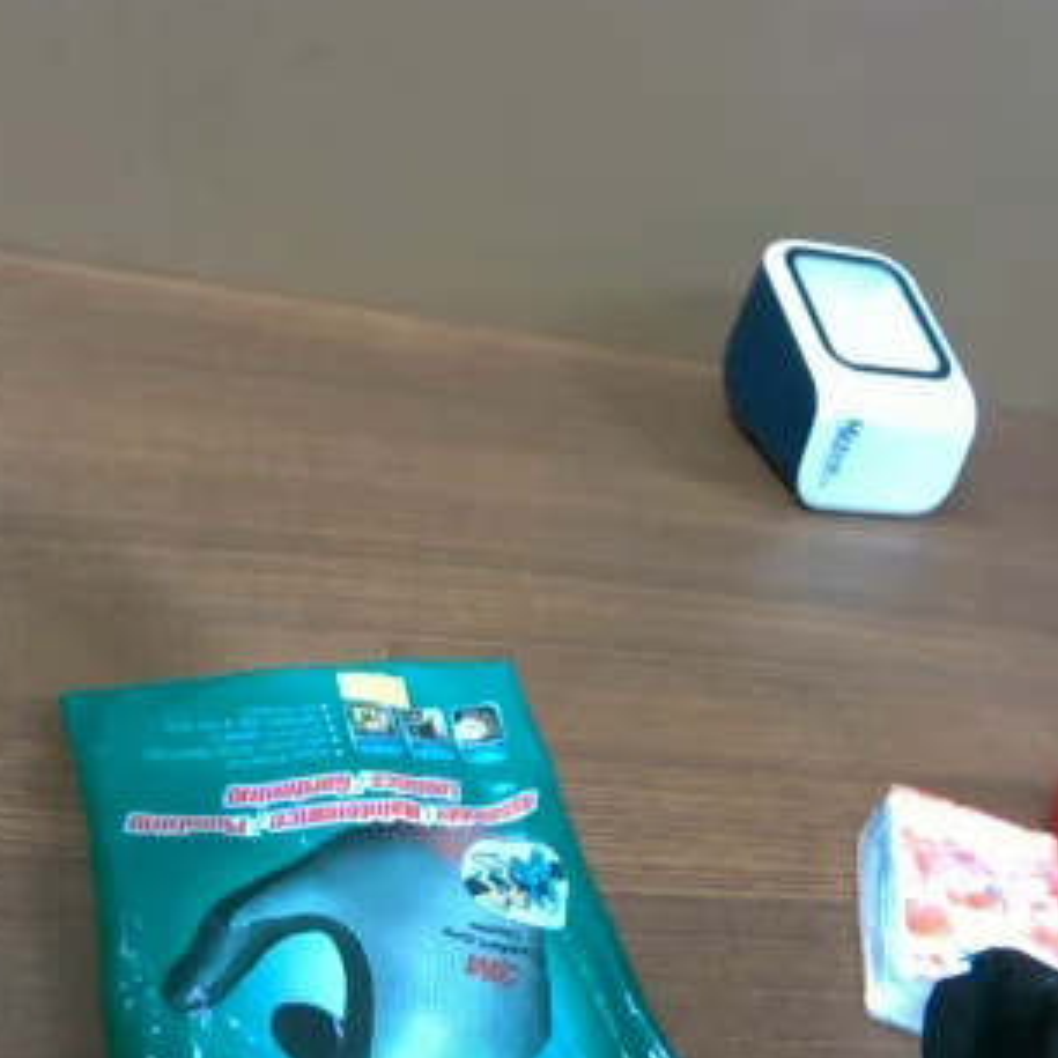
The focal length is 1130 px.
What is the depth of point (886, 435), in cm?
51.2
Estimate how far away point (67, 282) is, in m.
0.562
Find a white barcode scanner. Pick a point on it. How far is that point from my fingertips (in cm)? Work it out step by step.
Where the fingertips would meet: pixel (415, 1009), depth: about 9.5 cm
White barcode scanner: pixel (848, 383), depth: about 50.6 cm
Ahead = object depth - fingertip depth = 50.6 - 9.5 = 41.1 cm
Right of the fingertips: about 19.1 cm
Down from the fingertips: about -13.6 cm
Straight-line distance = sqrt(ahead^2 + right^2 + down^2) = sqrt(41.1^2 + 19.1^2 + (-13.6)^2) = 47.3 cm
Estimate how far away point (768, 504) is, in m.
0.528
